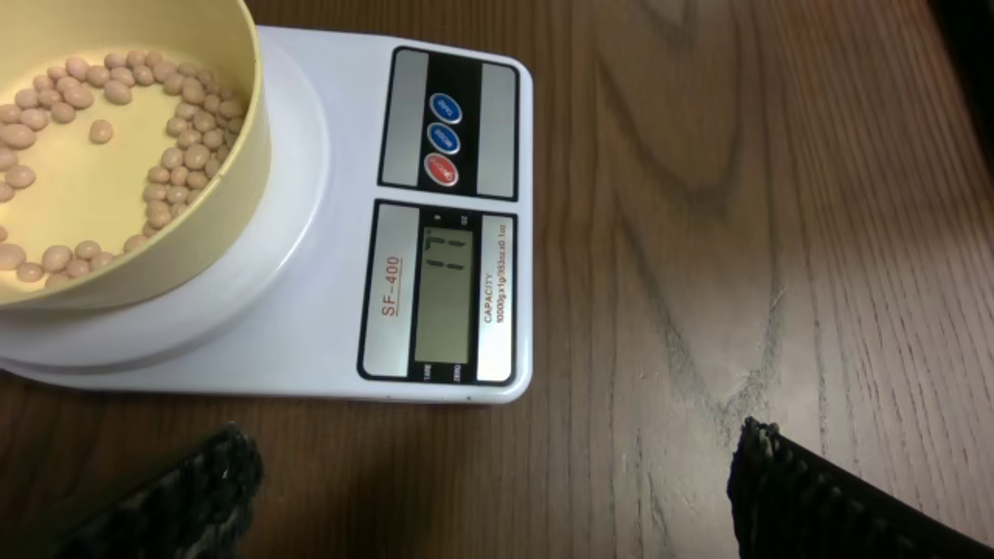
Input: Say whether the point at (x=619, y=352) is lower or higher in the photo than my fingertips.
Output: higher
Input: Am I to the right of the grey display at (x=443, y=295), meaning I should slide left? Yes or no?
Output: yes
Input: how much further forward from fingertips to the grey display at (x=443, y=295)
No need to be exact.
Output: 9cm
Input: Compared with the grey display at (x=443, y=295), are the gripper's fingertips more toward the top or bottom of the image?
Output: bottom
